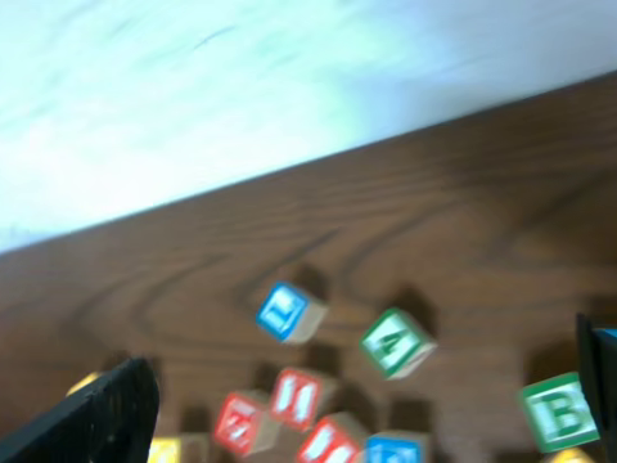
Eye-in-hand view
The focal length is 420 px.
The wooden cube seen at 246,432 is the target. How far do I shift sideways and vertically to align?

The horizontal and vertical correction to target the wooden cube seen at 246,432 is 70 millimeters left and 158 millimeters down.

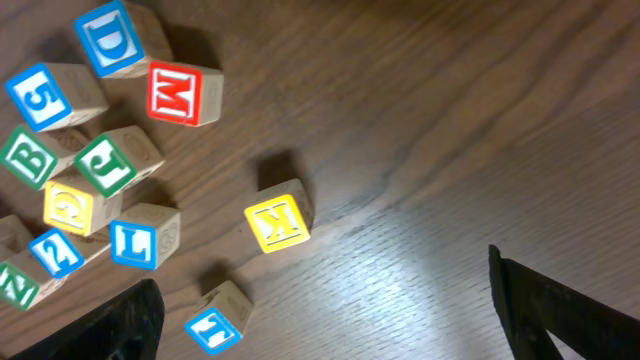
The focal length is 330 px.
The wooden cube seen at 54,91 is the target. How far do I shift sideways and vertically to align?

The horizontal and vertical correction to target the wooden cube seen at 54,91 is 145 millimeters left and 41 millimeters up.

